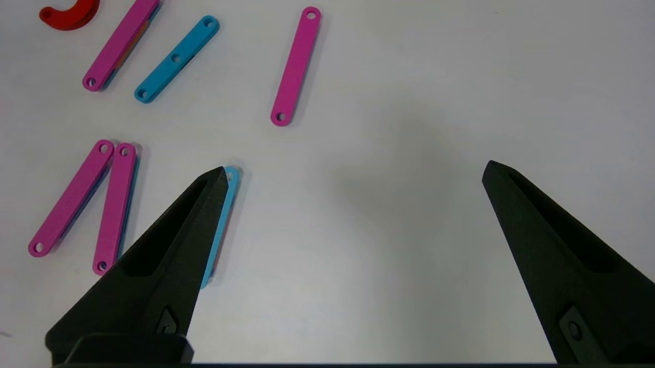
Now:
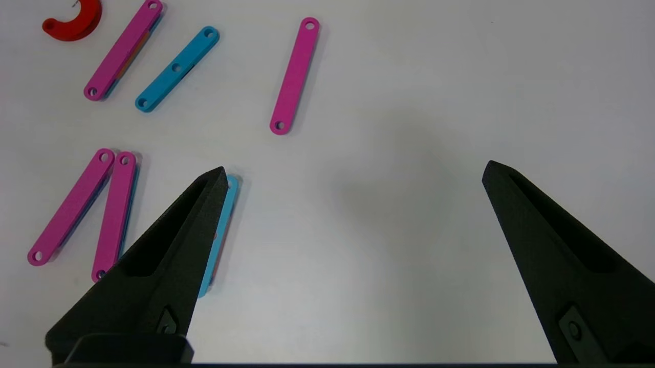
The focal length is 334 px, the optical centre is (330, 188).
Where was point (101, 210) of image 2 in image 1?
[101, 202]
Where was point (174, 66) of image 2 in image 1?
[173, 56]
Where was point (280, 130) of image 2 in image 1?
[281, 121]
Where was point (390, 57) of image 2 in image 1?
[392, 48]
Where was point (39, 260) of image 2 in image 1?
[39, 252]
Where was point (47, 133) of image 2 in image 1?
[46, 124]
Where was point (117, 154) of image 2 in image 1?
[117, 145]
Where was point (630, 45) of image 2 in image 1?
[635, 37]
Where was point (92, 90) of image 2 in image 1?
[91, 80]
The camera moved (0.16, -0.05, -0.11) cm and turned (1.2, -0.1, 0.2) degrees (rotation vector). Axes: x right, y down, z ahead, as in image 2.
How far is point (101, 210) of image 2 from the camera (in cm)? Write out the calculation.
Same point in image 1: (101, 202)
Lens distortion: small
Without the rotation = (101, 202) rotated by (-1.2, 0.1, -0.2) degrees = (102, 210)
Disparity in x = 102 - 101 = 1 px, too small to triangulate
Estimated depth ~ 33.5 cm
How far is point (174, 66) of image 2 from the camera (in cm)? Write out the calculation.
Same point in image 1: (173, 56)
Lens distortion: small
Without the rotation = (173, 56) rotated by (-1.2, 0.1, -0.2) degrees = (175, 65)
Disparity in x = 175 - 174 = 1 px, too small to triangulate
Estimated depth ~ 35.1 cm
